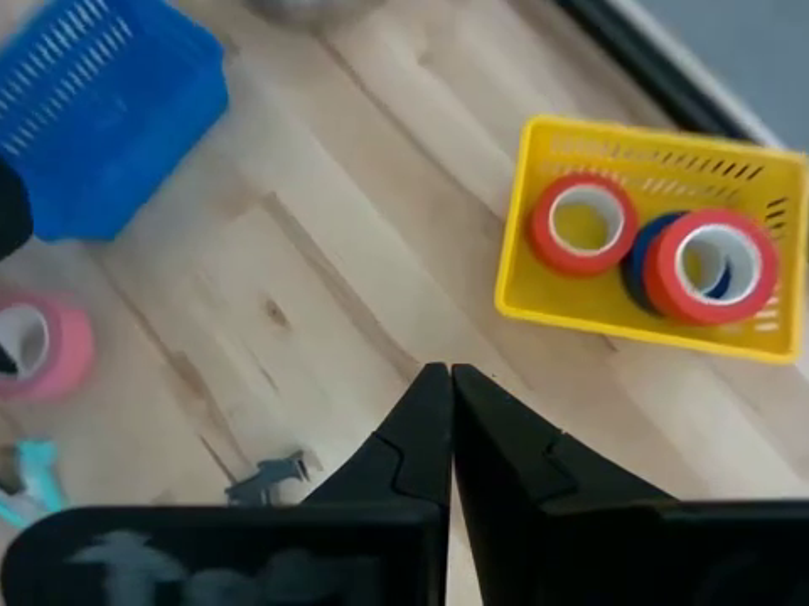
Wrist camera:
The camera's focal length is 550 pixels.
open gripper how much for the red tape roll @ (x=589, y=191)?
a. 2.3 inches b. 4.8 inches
a

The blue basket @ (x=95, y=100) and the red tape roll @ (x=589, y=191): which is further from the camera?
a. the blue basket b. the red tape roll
a

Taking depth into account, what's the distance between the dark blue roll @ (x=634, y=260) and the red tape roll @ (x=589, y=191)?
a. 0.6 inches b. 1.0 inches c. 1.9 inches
c

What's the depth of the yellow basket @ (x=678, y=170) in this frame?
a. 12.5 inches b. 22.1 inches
a

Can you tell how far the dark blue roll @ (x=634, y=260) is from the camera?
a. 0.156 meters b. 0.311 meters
b

